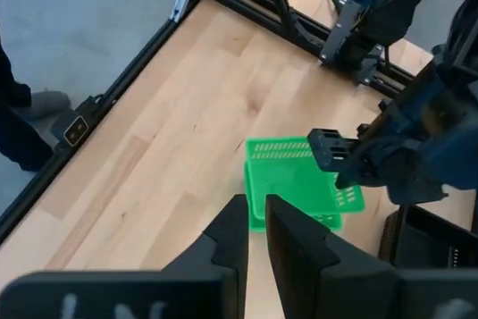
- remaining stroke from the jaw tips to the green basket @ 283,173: 351 mm
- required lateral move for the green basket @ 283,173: right
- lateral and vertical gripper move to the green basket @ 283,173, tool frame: 89 mm right; 136 mm down
